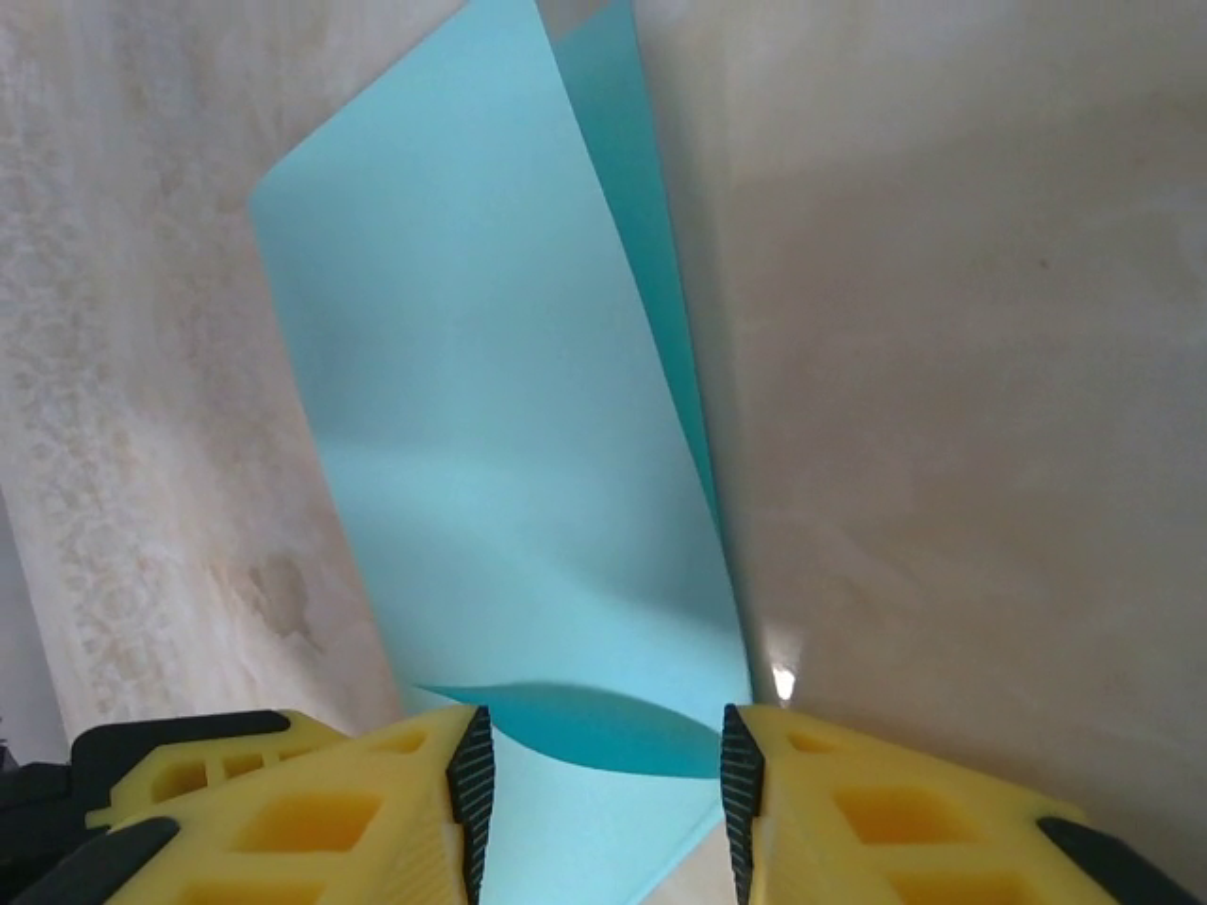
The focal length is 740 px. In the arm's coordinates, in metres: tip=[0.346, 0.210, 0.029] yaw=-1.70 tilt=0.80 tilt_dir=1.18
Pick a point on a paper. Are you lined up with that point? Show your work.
Paper: at (510, 466)
Where the gripper would land if lowered straight down: (695, 685)
Error right in the picture ≈ -0.039 m
Error up in the picture ≈ 0.025 m
Picture right, in the arm's axes = (cos(yaw), sin(yaw)) = (cos(-1.70), sin(-1.70)) = (-0.129, -0.992)
Picture up, in the arm's axes = (-sin(yaw), cos(yaw)) = (0.992, -0.129)
Move = error right × picture right + error up × picture up = -0.039 × (-0.129, -0.992) + 0.025 × (0.992, -0.129) = (0.030, 0.035) m
Target = tip + move = (0.346, 0.210) + (0.030, 0.035) = (0.376, 0.245) m
Length of the move = √(0.030² + 0.035²) = 0.046 m
Lined up (within 0.02 m)? 0.046 ≥ 0.02, so no
